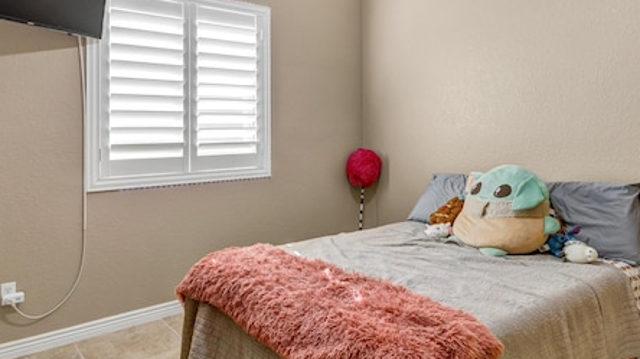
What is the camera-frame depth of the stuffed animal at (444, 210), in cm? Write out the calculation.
Opposite edges: (430, 224), (463, 198)
Actual size across the line of sight ≈ 26.5 cm
Size in pixels = √((463 - 430)² + (224 - 198)²) = 42 px
Focal length ≈ 470 px
Depth = focal length × actual size / size in pixels = 470 × 26.5 / 42 = 296.5 cm
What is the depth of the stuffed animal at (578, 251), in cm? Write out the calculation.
Opposite edges: (562, 251), (597, 251)
Actual size across the line of sight ≈ 16.9 cm
Size in pixels = 597 - 562 = 35 px
Depth = focal length × actual size / size in pixels = 470 × 16.9 / 35 = 226.9 cm
